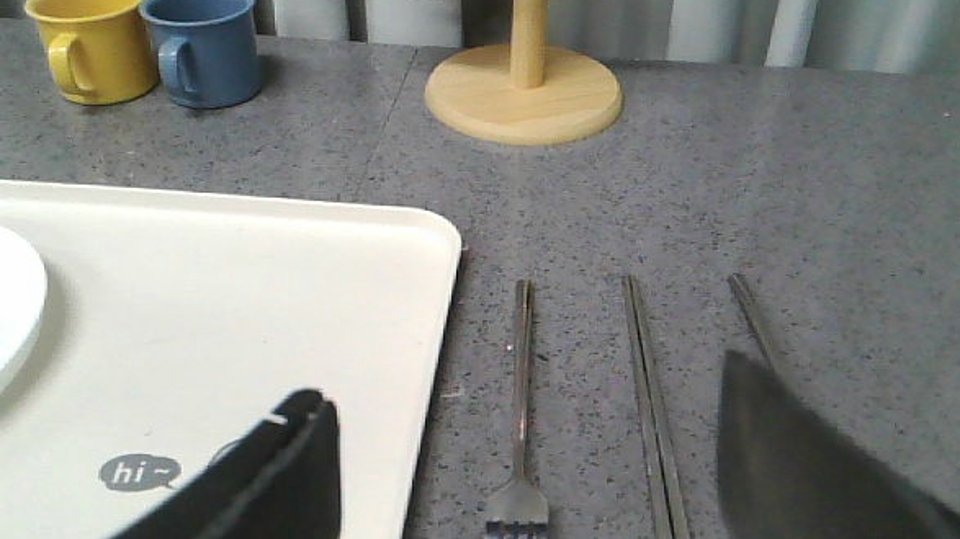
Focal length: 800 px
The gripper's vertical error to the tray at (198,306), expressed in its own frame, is 0.113 m down.
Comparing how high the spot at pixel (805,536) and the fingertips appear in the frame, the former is lower.
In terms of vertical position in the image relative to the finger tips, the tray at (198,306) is further up.
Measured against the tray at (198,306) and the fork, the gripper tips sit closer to the fork.
